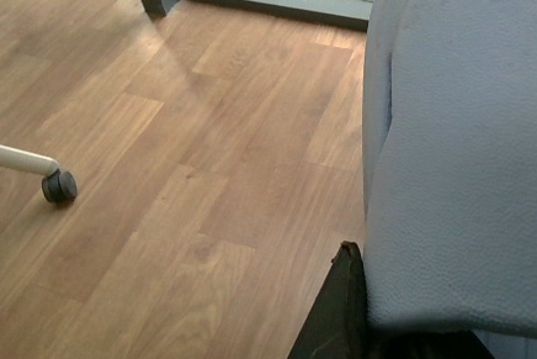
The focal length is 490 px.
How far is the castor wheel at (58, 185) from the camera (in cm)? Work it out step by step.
Real size: about 5.2 cm
Edge pixels: (53, 173), (65, 202)
Size in pixels = sqrt((65 - 53)^2 + (202 - 173)^2) = 31 px
Depth = focal length * real size / size in pixels = 490 * 5.2 / 31 = 82.2 cm
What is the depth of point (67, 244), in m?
0.781
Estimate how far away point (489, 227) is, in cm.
6.9
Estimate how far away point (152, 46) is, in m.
1.082
